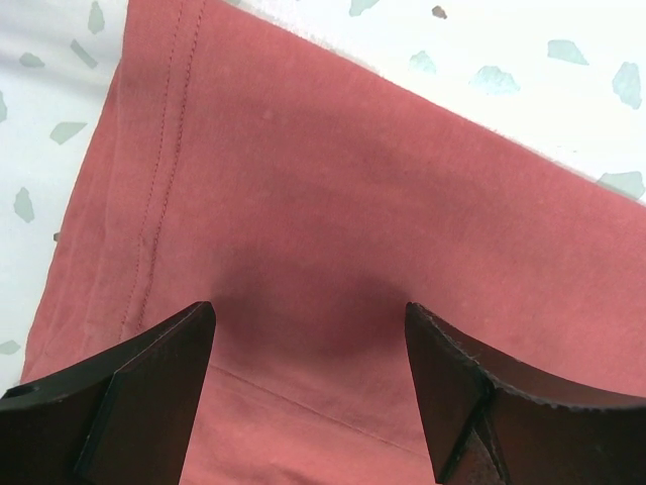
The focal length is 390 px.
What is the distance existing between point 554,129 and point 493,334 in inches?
3.21

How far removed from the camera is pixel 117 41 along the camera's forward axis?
0.134 metres

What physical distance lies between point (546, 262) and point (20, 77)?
0.205 m

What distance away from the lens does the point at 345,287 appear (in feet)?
0.509

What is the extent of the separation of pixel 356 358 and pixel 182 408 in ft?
0.242

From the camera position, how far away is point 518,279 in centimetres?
15.3

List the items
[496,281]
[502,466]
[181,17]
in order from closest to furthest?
[502,466]
[181,17]
[496,281]

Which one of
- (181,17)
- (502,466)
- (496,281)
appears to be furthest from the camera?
(496,281)

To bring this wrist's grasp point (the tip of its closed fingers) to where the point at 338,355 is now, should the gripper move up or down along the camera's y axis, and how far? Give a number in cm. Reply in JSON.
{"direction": "down", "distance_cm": 2.1}

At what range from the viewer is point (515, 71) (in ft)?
0.430

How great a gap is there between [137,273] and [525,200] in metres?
0.153

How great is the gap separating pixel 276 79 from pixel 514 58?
8.0cm

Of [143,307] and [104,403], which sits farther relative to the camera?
[143,307]

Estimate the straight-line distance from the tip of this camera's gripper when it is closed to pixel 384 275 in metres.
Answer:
0.033

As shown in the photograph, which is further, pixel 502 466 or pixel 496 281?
pixel 496 281

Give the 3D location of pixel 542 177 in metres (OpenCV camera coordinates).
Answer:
(0.077, -0.025, 0.140)

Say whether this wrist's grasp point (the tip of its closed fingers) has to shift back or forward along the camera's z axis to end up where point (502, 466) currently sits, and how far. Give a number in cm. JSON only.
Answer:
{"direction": "back", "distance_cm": 7.9}

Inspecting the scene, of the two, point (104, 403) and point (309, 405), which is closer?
point (104, 403)

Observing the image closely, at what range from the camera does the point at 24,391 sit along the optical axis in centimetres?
7.2

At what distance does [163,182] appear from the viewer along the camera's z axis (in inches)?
5.75

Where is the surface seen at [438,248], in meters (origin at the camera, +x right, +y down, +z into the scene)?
(0.042, 0.001, 0.150)

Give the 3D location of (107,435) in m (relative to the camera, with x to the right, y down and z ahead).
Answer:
(-0.043, 0.037, 0.076)

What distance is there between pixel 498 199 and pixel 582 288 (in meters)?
0.051

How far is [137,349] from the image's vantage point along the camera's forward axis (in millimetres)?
97

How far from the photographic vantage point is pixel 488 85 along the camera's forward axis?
13.3 cm

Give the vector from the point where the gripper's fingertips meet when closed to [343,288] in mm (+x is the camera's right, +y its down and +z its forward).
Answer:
(14, -8, 7)

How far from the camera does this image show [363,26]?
129mm
